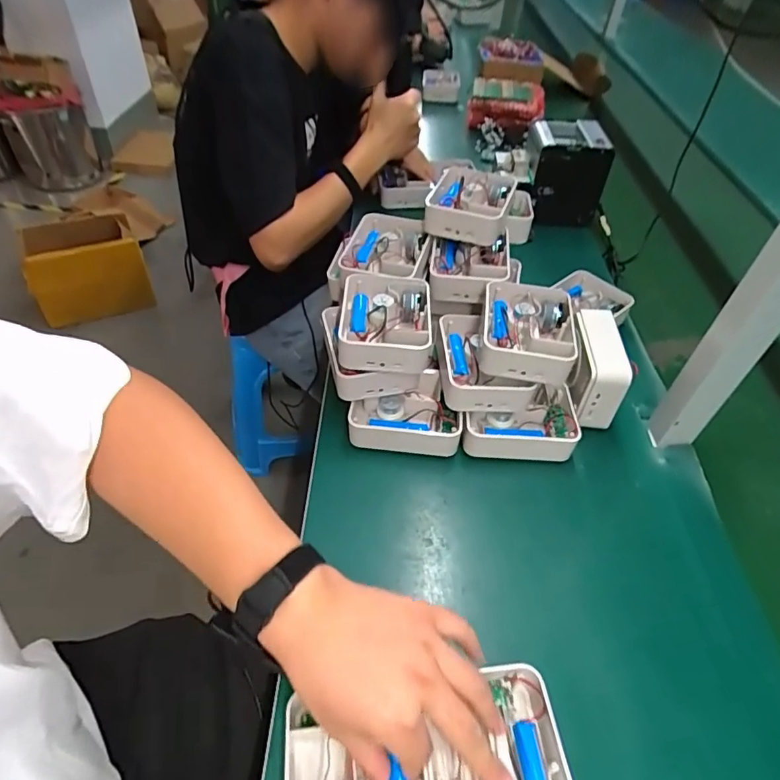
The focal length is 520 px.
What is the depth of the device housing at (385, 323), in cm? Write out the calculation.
Edge pixels: (384, 276), (384, 371)
Physical span ≈ 11.0 cm
Span in the image = 371 − 276 = 95 px
Depth = focal length × physical span / span in the image = 520 × 11.0 / 95 = 60.2 cm
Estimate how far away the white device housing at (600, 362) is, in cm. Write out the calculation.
Edge pixels: (607, 310), (596, 429)
Physical span ≈ 14.8 cm
Span in the image = √((607 − 596)² + (429 − 310)²) = 120 px
Depth = focal length × physical span / span in the image = 520 × 14.8 / 120 = 64.1 cm
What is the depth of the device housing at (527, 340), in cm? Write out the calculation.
Edge pixels: (526, 284), (526, 381)
Physical span ≈ 11.3 cm
Span in the image = 381 − 284 = 97 px
Depth = focal length × physical span / span in the image = 520 × 11.3 / 97 = 60.6 cm
